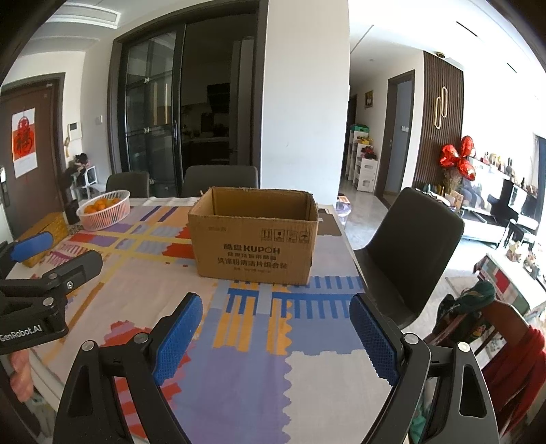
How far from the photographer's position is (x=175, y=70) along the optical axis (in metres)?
1.20

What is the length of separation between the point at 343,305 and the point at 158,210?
2.385 ft

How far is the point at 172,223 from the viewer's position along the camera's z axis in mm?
638

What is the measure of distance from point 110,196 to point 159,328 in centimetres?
97.9

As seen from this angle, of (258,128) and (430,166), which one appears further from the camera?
(430,166)

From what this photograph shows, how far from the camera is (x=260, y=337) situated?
12.30 inches

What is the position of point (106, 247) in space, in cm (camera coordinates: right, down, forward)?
(-51.8, 3.8, 49.0)

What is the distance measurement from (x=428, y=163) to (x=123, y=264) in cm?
285.8

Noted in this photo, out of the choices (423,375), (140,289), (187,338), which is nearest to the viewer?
(423,375)

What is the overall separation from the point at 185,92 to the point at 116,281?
3.30 meters

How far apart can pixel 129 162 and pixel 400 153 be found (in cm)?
382.6

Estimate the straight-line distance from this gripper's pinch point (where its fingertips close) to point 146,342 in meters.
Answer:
0.08

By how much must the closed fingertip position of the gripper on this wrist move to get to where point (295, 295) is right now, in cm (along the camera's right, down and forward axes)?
(3.6, 8.1, 26.9)

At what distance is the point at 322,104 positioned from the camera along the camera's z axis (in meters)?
1.24

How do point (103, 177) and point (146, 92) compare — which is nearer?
point (146, 92)

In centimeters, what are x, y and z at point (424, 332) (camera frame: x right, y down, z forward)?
(100.2, 65.6, 104.5)

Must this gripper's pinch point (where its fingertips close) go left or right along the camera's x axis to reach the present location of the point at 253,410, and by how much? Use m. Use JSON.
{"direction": "left", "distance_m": 0.031}

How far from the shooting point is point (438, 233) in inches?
21.92

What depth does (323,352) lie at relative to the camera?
0.29 meters

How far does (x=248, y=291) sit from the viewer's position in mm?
404

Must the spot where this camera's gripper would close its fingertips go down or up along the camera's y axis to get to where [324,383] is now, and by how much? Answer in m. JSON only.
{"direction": "down", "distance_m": 0.175}

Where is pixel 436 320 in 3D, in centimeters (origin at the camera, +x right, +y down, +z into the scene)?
(46.6, 24.8, 43.9)

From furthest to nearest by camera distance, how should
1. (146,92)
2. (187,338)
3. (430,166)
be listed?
(430,166), (146,92), (187,338)

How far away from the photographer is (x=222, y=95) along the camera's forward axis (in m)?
2.90

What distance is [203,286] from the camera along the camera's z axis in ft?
1.33

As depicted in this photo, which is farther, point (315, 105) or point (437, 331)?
point (315, 105)

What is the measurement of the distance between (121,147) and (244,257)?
2100mm
